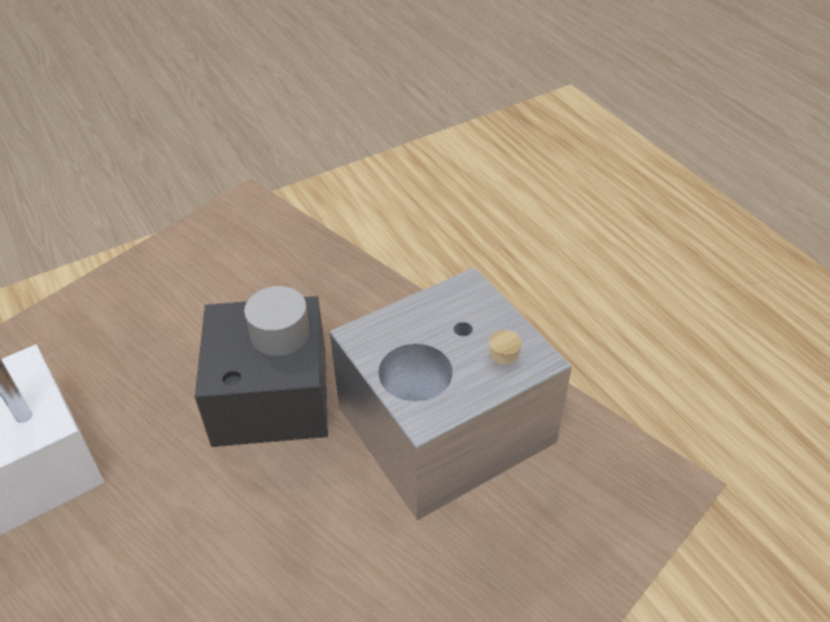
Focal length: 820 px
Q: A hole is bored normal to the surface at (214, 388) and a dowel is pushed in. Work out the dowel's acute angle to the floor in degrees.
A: approx. 88 deg
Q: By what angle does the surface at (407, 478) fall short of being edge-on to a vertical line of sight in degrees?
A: approx. 0 deg
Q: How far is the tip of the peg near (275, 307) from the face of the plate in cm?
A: approx. 2cm
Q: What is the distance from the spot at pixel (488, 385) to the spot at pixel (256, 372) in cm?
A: approx. 13cm
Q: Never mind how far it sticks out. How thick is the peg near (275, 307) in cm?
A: approx. 3cm
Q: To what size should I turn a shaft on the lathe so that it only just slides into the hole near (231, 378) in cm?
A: approx. 1cm
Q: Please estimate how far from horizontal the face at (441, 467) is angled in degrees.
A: approx. 90 deg
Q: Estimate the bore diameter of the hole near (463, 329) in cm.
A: approx. 1cm
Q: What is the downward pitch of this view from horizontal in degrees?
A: approx. 46 deg
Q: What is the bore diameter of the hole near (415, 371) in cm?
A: approx. 4cm
